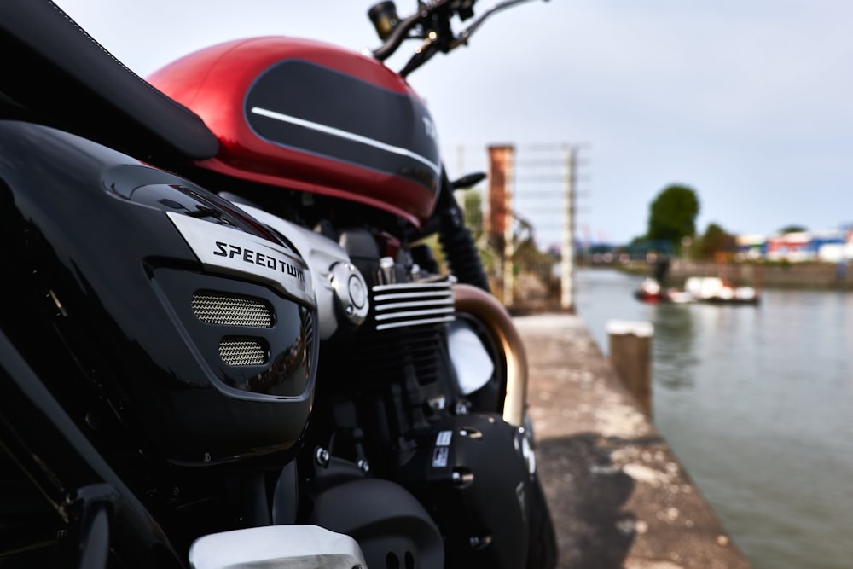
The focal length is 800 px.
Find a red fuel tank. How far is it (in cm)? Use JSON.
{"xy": [311, 121], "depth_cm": 115.3}
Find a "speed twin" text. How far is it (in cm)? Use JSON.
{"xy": [258, 259], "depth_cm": 91.0}
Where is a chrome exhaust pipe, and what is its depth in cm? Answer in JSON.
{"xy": [501, 339], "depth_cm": 158.5}
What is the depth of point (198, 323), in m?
0.852
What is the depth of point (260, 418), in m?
0.889
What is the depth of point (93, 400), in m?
0.822
